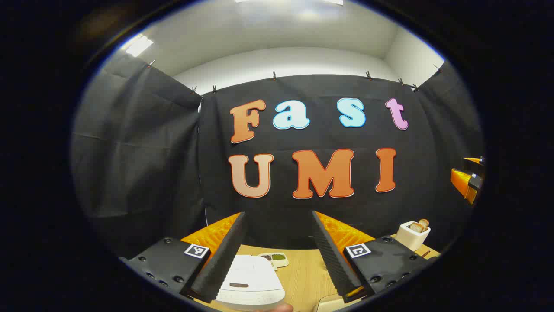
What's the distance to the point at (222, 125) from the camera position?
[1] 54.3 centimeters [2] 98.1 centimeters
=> 2
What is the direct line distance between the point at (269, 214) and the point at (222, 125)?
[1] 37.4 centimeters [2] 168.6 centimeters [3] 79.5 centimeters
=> 3
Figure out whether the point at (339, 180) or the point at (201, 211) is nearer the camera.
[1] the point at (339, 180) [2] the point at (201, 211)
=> 1
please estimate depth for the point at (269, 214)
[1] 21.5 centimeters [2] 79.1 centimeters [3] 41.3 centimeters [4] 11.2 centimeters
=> 2
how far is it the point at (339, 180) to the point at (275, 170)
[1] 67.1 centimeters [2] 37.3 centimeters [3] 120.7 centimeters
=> 2
